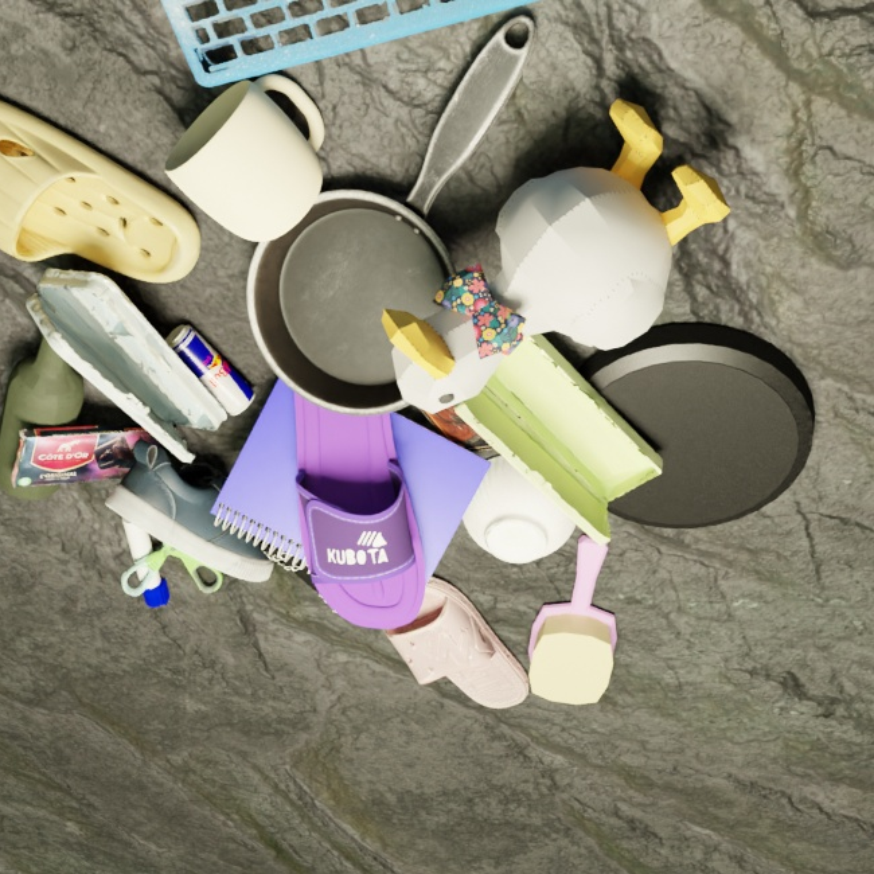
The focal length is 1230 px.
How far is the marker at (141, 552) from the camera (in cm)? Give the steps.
Edge pixels: (137, 526), (147, 608)
Physical span across the line of sight ≈ 9.0 cm
Span in pixels = sqrt((147 - 137)^2 + (608 - 526)^2) = 83 px
Depth = focal length * physical span / span in pixels = 1230 * 9.0 / 83 = 133.4 cm
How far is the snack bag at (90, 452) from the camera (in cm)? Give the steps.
Edge pixels: (18, 446), (151, 440)
Physical span across the line of sight ≈ 12.9 cm
Span in pixels = sqrt((151 - 18)^2 + (446 - 440)^2) = 133 px
Depth = focal length * physical span / span in pixels = 1230 * 12.9 / 133 = 119.3 cm
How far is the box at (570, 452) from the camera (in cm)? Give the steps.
Edge pixels: (467, 399), (610, 537)
Physical span across the line of sight ≈ 17.0 cm
Span in pixels = sqrt((610 - 467)^2 + (537 - 399)^2) = 199 px
Depth = focal length * physical span / span in pixels = 1230 * 17.0 / 199 = 105.1 cm
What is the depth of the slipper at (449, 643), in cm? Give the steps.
Edge pixels: (426, 583), (521, 703)
Physical span across the line of sight ≈ 16.6 cm
Span in pixels = sqrt((521 - 426)^2 + (703 - 583)^2) = 153 px
Depth = focal length * physical span / span in pixels = 1230 * 16.6 / 153 = 133.5 cm
